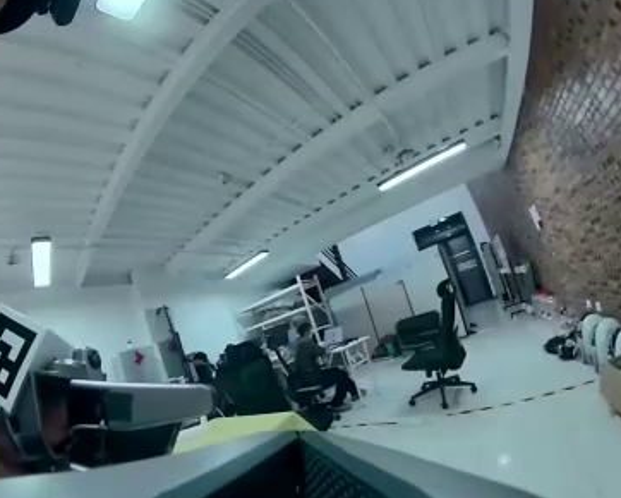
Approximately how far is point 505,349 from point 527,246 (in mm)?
2065

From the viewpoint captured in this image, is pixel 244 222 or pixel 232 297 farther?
pixel 232 297

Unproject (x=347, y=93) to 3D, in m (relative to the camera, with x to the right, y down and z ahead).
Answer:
(0.330, -1.410, 2.251)

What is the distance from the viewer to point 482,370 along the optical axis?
239.1 centimetres

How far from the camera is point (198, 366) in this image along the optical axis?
257.7 centimetres

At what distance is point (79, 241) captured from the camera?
2620 mm

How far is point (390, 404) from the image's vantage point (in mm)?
2406

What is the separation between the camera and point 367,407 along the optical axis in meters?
2.49

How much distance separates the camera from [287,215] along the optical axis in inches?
167.74

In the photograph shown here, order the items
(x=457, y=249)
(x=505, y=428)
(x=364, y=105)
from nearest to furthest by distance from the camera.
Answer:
(x=505, y=428) → (x=364, y=105) → (x=457, y=249)

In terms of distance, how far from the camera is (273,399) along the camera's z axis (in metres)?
1.76

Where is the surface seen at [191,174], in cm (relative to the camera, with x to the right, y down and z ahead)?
(-121.3, -80.2, 256.3)

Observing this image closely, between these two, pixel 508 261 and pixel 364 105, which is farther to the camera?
pixel 508 261

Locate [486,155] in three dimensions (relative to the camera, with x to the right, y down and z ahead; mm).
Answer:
(2567, -1472, 3455)

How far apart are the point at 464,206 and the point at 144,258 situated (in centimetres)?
637.8

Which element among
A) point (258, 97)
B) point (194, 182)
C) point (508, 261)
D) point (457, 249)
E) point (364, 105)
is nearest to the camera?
point (258, 97)

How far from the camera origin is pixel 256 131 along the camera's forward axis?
7.727 ft

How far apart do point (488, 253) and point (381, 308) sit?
282.0cm

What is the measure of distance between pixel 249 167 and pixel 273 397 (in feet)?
7.66

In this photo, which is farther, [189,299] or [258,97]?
[189,299]

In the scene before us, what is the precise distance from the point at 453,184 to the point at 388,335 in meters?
2.88

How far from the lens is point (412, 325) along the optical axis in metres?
4.34

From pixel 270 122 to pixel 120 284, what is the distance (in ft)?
11.55
